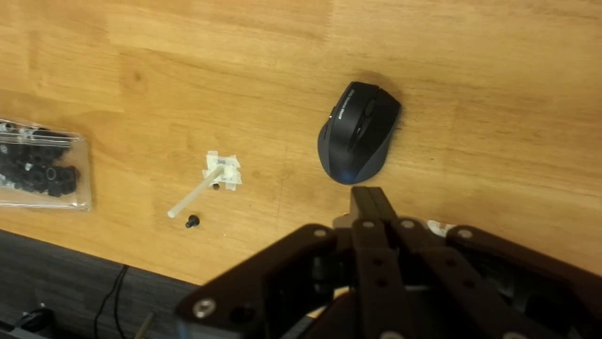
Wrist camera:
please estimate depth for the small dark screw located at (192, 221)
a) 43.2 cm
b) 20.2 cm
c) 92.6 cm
a
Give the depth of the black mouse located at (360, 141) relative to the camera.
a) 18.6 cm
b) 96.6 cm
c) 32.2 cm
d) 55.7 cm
c
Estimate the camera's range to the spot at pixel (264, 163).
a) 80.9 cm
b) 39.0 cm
b
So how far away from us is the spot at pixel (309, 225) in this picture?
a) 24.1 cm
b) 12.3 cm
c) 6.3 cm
b
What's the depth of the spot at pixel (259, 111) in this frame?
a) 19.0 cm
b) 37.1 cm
b
